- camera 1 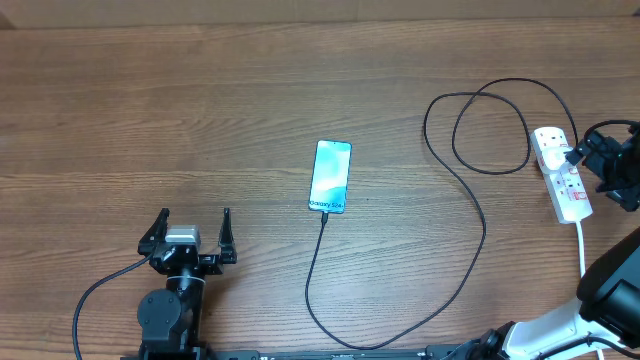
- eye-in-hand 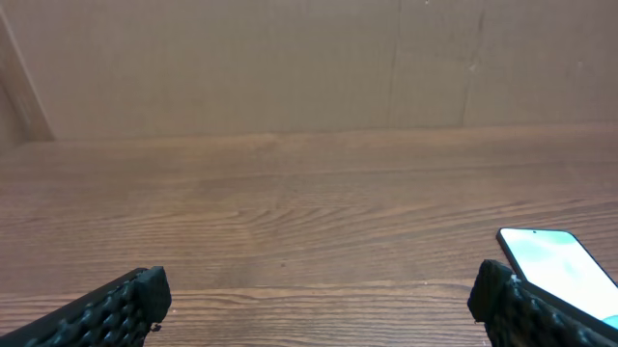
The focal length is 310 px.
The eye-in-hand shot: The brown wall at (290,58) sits 54cm from the camera.
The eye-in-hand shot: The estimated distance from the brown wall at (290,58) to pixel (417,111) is 26cm.
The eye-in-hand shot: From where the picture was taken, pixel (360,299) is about 28cm away.
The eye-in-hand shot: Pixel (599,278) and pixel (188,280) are 38cm apart.
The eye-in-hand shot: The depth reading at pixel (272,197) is 43cm.
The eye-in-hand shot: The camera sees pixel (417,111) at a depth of 59cm.
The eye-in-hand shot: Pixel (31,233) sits 38cm from the camera.
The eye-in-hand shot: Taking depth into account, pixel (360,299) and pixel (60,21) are 62cm apart.
